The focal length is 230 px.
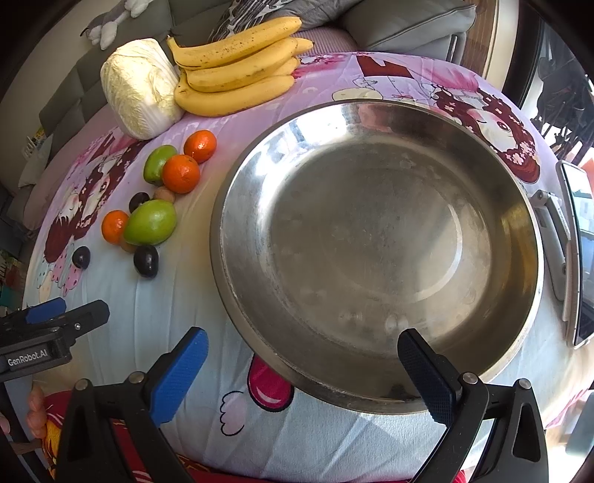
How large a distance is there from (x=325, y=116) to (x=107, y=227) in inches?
9.50

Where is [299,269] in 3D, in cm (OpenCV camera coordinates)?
(-0.1, 0.5, 14.9)

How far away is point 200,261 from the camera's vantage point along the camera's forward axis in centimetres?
16.2

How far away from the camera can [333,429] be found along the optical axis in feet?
0.343

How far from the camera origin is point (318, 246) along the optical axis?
0.153 m

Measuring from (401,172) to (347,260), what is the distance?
0.305ft

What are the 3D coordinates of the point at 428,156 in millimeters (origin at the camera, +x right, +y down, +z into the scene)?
(113, -94, 164)

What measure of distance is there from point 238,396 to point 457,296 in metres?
0.155

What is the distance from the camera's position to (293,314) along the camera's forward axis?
0.135 metres

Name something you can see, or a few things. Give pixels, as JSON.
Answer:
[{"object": "plush toy", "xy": [111, 18]}, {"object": "grey sofa", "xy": [404, 22]}, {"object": "phone", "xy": [579, 256]}]

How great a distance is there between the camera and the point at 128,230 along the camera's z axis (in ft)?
0.512

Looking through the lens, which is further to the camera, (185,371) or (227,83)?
(227,83)

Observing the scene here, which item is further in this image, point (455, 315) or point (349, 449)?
point (455, 315)

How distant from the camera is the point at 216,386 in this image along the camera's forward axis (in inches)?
4.89

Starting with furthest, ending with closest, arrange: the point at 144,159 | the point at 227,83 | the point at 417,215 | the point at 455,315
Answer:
the point at 144,159, the point at 227,83, the point at 417,215, the point at 455,315

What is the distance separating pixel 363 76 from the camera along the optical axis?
23.5 cm

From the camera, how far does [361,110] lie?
0.544ft

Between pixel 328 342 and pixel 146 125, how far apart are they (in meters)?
0.355
